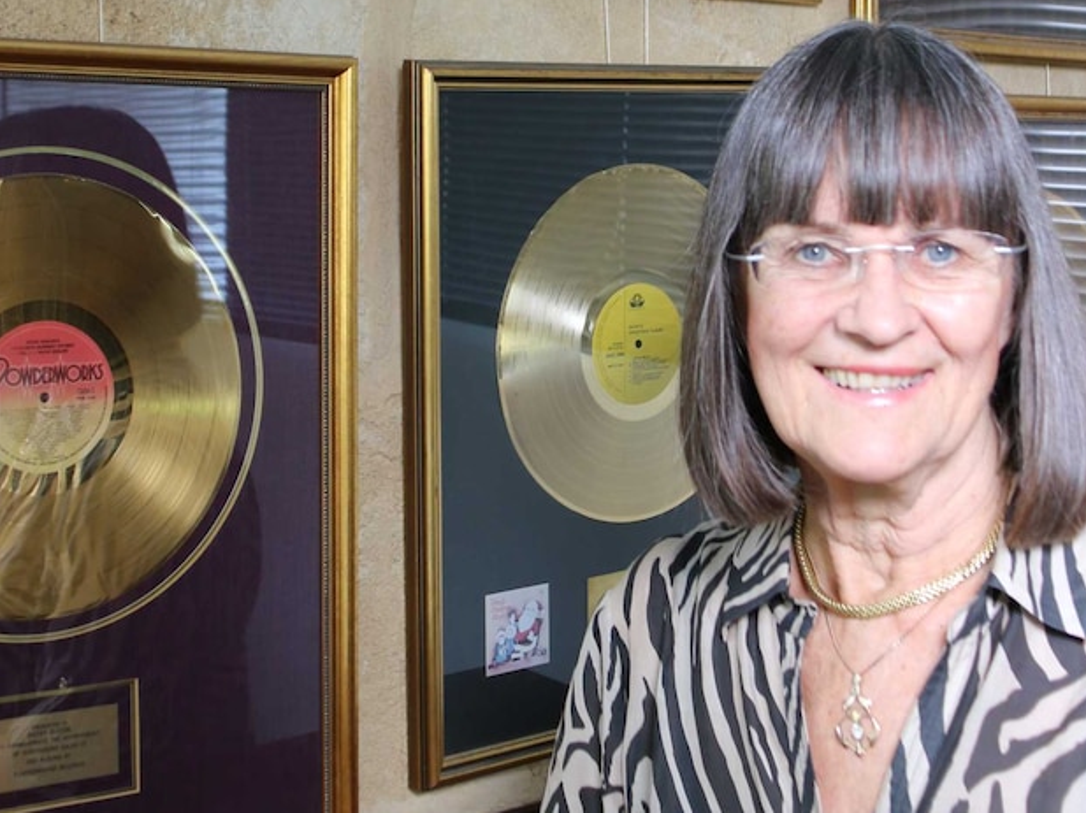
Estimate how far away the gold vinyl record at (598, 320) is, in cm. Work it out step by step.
Edge pixels: (619, 165), (605, 523)
Actual span ≈ 36.3 cm
Span in pixels = √((619 - 605)² + (523 - 165)²) = 358 px
Focal length ≈ 1550 px
Depth = focal length · actual span / span in pixels = 1550 · 36.3 / 358 = 157.2 cm
